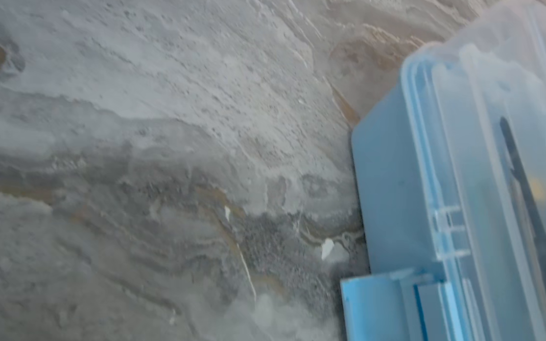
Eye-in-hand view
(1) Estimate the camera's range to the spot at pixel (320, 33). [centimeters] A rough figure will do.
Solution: 25
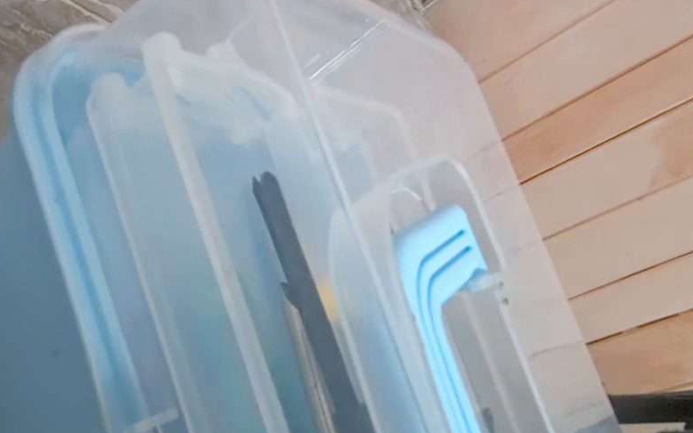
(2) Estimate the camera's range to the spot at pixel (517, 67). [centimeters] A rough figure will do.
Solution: 75
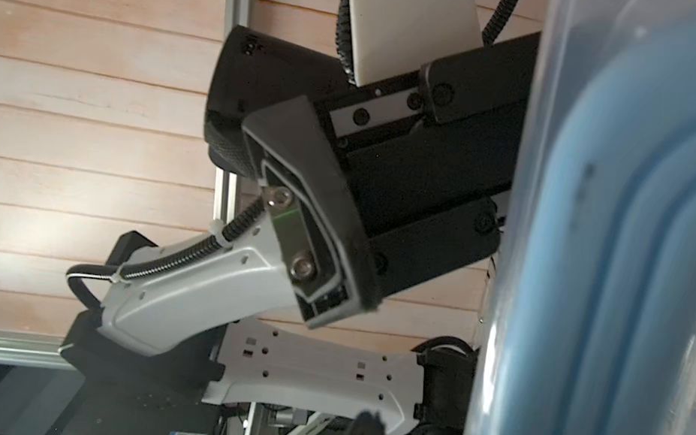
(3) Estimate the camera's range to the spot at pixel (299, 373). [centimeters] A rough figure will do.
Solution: 49
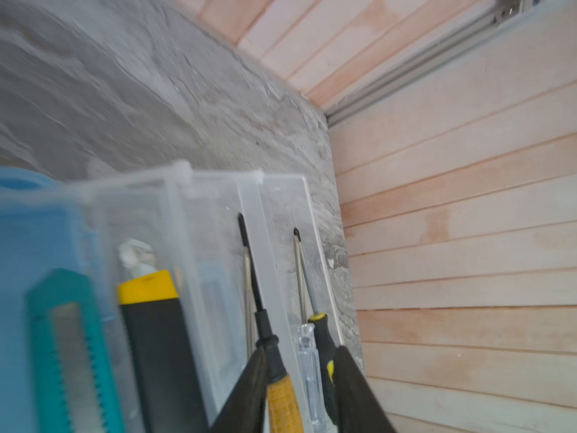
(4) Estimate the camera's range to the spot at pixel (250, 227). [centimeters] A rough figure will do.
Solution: 18
